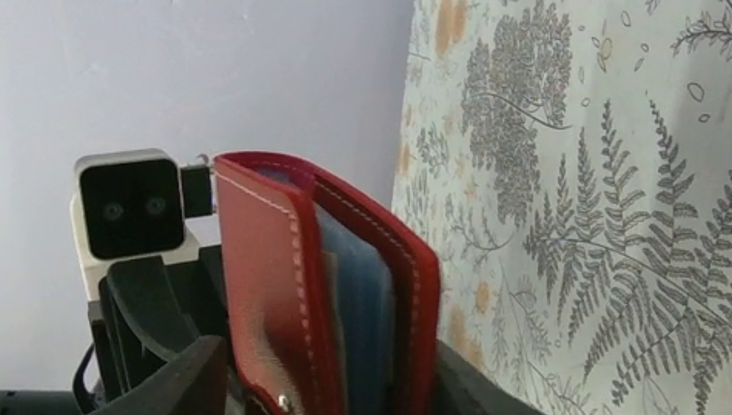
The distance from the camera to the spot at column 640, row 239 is 8.6 inches.
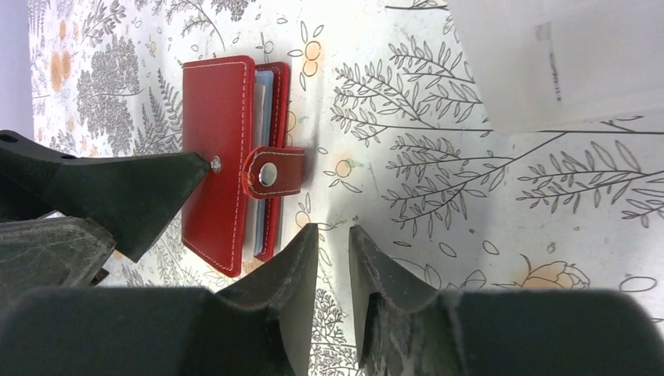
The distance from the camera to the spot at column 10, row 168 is 6.9 inches.
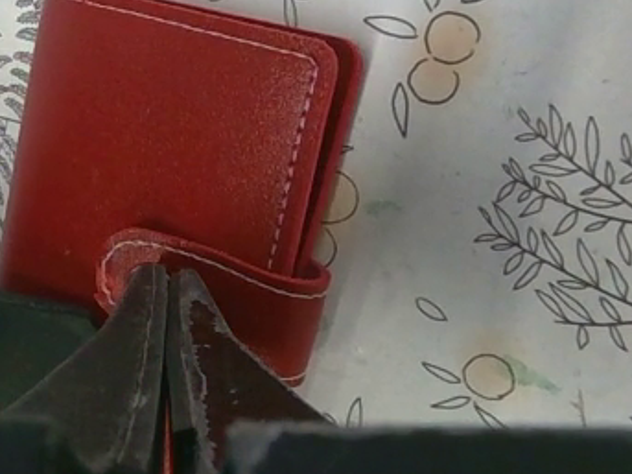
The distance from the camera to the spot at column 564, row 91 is 5.3 inches.
